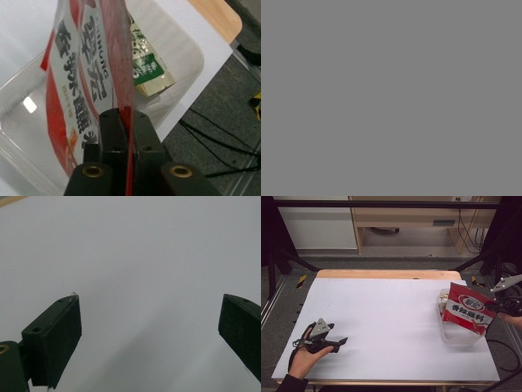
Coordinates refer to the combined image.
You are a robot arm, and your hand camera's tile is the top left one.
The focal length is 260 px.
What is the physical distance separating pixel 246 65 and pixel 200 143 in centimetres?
47.3

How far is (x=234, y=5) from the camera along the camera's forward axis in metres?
1.411

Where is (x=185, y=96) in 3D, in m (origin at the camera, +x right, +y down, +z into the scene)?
(0.082, -0.002, 0.400)

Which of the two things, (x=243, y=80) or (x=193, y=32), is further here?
(x=243, y=80)

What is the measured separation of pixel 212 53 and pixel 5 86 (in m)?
0.327

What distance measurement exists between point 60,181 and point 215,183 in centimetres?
95.8

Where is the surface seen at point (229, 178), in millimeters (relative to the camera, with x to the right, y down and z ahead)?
(422, 349, 1138)

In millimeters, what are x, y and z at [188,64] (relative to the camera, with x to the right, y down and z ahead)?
(70, -41, 330)

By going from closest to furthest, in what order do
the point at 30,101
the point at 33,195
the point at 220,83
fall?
the point at 33,195 → the point at 30,101 → the point at 220,83

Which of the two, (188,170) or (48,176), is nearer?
(188,170)

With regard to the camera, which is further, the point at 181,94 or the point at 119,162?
the point at 181,94

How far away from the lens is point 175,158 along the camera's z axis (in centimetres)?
107.3

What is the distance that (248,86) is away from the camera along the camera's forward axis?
131.8 centimetres

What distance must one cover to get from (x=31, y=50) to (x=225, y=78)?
1108 mm

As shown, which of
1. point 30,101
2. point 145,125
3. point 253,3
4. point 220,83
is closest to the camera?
point 145,125

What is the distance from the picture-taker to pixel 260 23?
1.445 meters

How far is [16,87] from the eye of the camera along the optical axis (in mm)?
300

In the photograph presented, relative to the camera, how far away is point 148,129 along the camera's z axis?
0.095m

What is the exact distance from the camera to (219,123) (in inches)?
47.20

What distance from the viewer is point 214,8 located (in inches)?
19.73

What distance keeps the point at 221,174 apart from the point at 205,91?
0.368 m

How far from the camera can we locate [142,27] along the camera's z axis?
33.7cm

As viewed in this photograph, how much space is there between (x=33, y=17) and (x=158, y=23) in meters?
0.167
